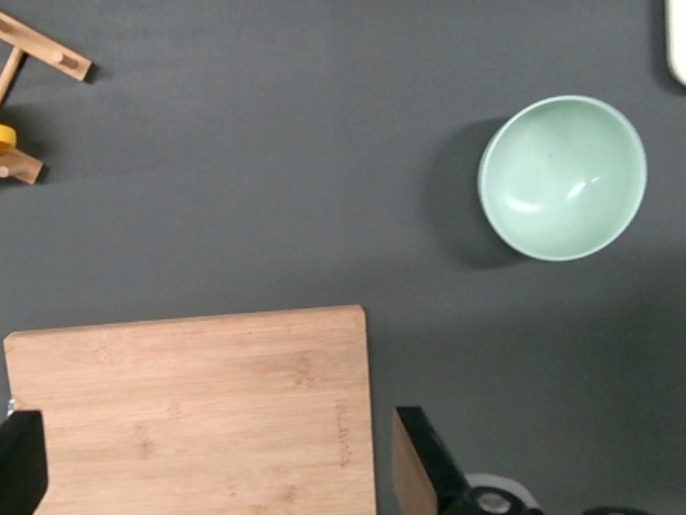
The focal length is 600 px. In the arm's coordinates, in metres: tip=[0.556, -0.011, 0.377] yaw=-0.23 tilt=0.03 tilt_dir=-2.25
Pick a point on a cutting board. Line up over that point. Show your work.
Cutting board: at (208, 437)
Spot straight below the gripper: (253, 241)
Gap right in the image ~ -0.046 m
Gap up in the image ~ -0.183 m
Image right, in the arm's axes = (cos(yaw), sin(yaw)) = (cos(-0.23), sin(-0.23)) = (0.974, -0.228)
Image up, in the arm's axes = (-sin(yaw), cos(yaw)) = (0.228, 0.974)
Move = gap right * image right + gap up * image up = -0.046 * (0.974, -0.228) + (-0.183) * (0.228, 0.974) = (-0.087, -0.168) m
New position = tip + move = (0.556, -0.011) + (-0.087, -0.168) = (0.469, -0.179) m
Length of the move = sqrt((-0.087)**2 + (-0.168)**2) = 0.189 m
Lined up before moving (within 0.02 m)? 0.189 >= 0.02, so no
